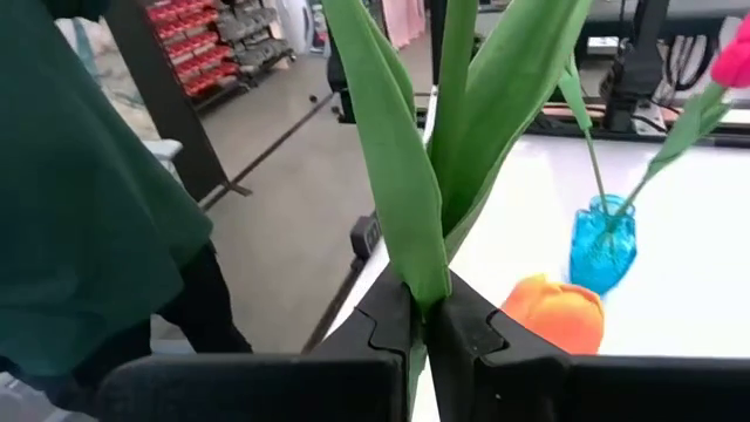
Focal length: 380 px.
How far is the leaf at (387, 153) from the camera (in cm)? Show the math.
True size ≈ 1.2 cm
Edge pixels: (365, 159), (422, 144)
Apparent size = √((422 - 365)² + (159 - 144)²) = 59 px
Distance from the camera = focal length × true size / apparent size = 380 × 1.2 / 59 = 7.7 cm
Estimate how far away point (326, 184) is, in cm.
249.5
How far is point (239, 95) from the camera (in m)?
4.13
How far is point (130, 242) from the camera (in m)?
0.61
